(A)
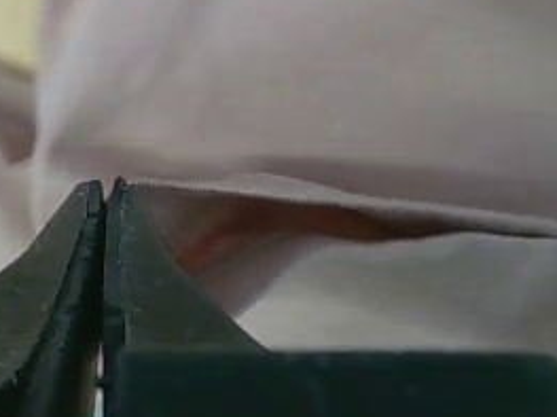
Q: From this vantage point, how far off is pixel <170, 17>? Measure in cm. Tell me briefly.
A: Relative to the camera, pixel <170, 17> sits at a depth of 17 cm.
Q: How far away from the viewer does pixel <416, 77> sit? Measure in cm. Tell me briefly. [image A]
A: The range from the camera to pixel <416, 77> is 18 cm.
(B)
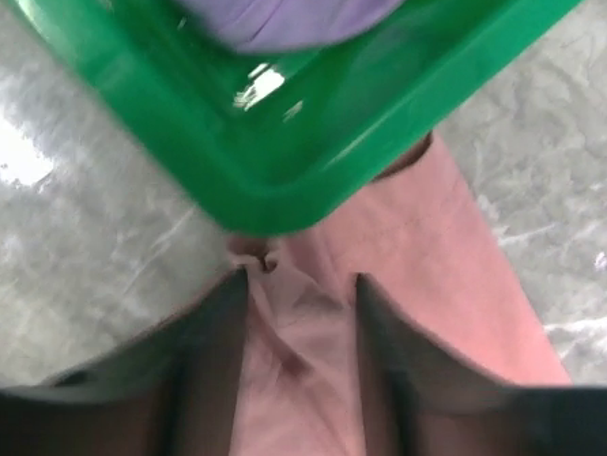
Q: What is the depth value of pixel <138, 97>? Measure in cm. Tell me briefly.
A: From where the picture was taken, pixel <138, 97> is about 10 cm away.
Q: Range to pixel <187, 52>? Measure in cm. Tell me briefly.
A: The estimated depth of pixel <187, 52> from the camera is 15 cm.
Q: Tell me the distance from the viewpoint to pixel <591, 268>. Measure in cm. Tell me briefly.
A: In camera coordinates, pixel <591, 268> has a depth of 22 cm.
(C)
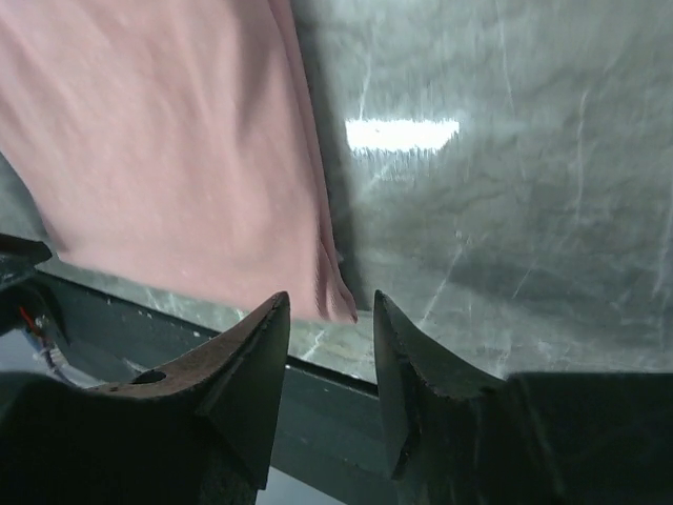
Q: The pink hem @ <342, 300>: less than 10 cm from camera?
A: No.
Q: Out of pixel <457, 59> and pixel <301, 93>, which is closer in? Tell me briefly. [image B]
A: Measured from the camera, the closer of pixel <457, 59> and pixel <301, 93> is pixel <457, 59>.
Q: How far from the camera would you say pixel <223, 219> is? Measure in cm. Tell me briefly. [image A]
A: Along the camera's viewing axis, pixel <223, 219> is 19 cm out.
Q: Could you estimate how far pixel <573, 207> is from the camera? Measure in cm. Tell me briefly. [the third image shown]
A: Pixel <573, 207> appears at a camera distance of 12 cm.
